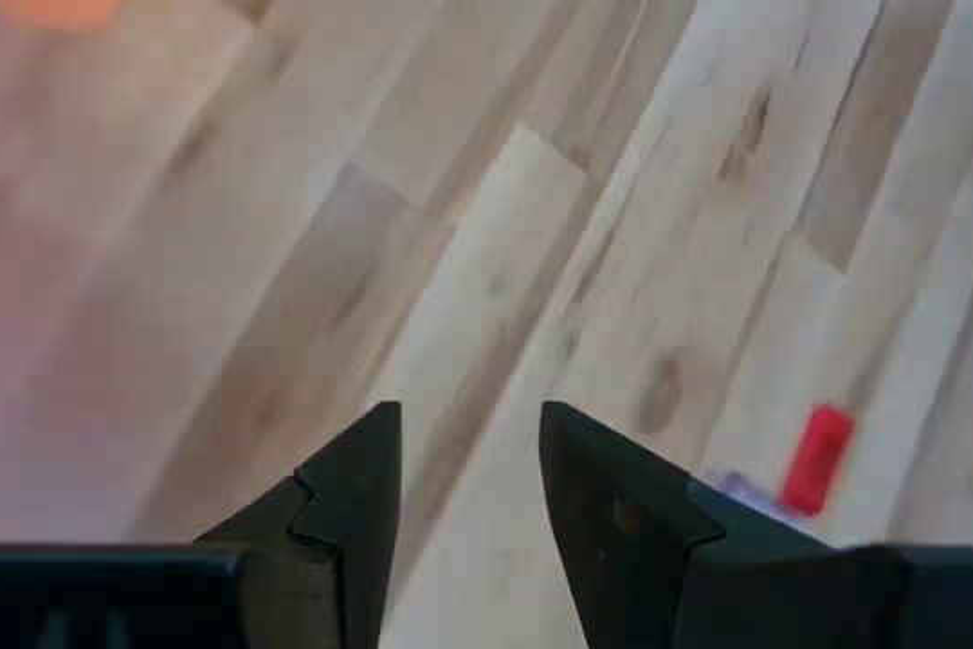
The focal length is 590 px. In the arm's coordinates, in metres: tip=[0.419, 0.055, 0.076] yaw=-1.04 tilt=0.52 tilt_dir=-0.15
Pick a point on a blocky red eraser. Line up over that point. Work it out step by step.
Blocky red eraser: at (829, 429)
Where the gripper would land: (370, 400)
Gap right in the picture ≈ 0.216 m
Gap up in the picture ≈ -0.019 m
Picture right, in the arm's axes = (cos(yaw), sin(yaw)) = (cos(-1.04), sin(-1.04)) = (0.506, -0.862)
Picture up, in the arm's axes = (-sin(yaw), cos(yaw)) = (0.862, 0.506)
Move = gap right * picture right + gap up * picture up = 0.216 * (0.506, -0.862) + (-0.019) * (0.862, 0.506) = (0.093, -0.196) m
New position = tip + move = (0.419, 0.055) + (0.093, -0.196) = (0.512, -0.141) m
Length of the move = sqrt(0.093^2 + (-0.196)^2) = 0.217 m
Lined up already (within 0.02 m)? 0.217 >= 0.02, so no
